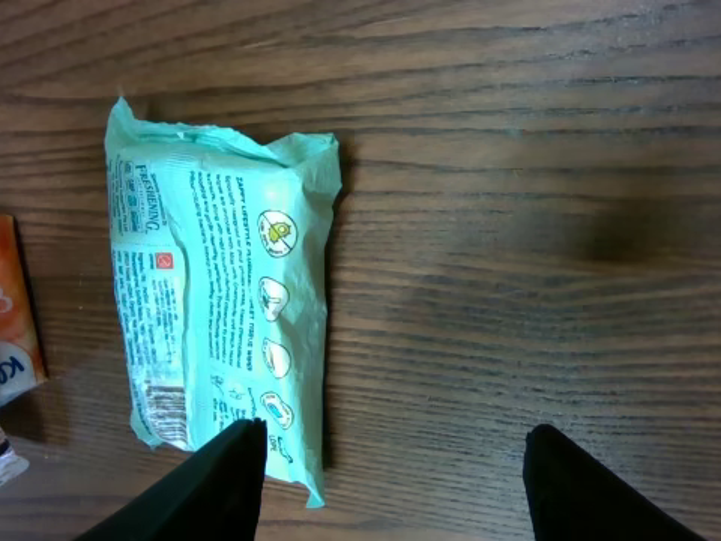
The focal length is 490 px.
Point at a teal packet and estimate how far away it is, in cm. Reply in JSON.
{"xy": [220, 200], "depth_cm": 13.4}
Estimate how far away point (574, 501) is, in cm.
7.0
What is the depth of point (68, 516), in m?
0.234
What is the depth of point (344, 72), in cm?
14.1
